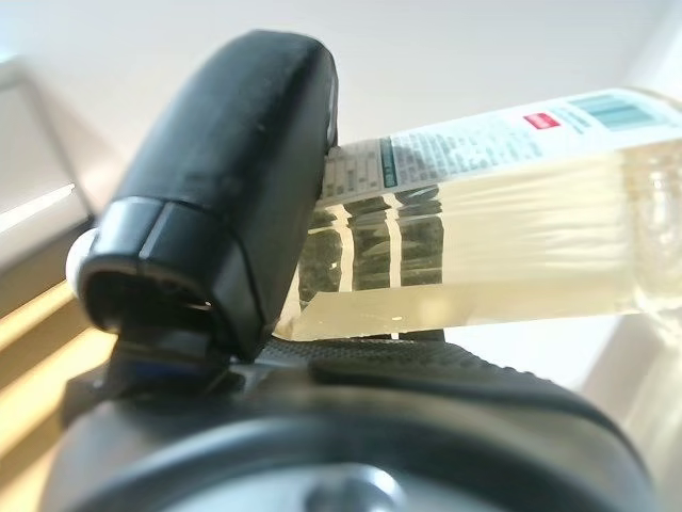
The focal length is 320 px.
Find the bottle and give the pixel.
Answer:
[512,236]

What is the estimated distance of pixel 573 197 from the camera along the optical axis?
80mm

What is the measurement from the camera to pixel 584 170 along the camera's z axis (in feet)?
0.26

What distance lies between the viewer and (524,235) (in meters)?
0.09
